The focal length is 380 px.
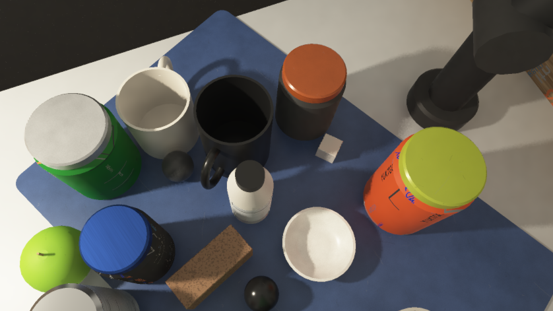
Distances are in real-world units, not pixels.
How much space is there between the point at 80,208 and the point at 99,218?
14.5 centimetres

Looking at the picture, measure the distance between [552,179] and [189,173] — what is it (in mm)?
488

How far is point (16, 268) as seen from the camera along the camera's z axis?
0.450 meters

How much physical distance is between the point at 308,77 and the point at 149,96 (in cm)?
21.6

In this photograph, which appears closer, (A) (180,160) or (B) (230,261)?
(B) (230,261)

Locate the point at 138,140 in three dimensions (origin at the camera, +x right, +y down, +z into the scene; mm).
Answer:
(-168, -19, 465)

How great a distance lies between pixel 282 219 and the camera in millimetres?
487

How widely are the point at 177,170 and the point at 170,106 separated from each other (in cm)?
11.2

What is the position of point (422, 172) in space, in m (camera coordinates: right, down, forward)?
(0.139, 0.016, 0.370)

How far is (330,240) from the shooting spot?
47.7cm

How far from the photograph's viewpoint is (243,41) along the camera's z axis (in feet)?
1.918

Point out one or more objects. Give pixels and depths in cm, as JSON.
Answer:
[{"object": "ball", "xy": [177, 166], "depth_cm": 46.5}, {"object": "jar", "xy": [126, 245], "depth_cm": 34.9}, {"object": "mug", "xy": [158, 109], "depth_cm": 53.0}, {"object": "box", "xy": [210, 268], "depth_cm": 40.8}]

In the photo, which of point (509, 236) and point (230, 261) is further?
point (509, 236)

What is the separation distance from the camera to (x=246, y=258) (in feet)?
1.457

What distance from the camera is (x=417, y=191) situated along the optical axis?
14.35 inches

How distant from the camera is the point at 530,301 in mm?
467

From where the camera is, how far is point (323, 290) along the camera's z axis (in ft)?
1.503

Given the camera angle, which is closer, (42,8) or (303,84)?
(303,84)
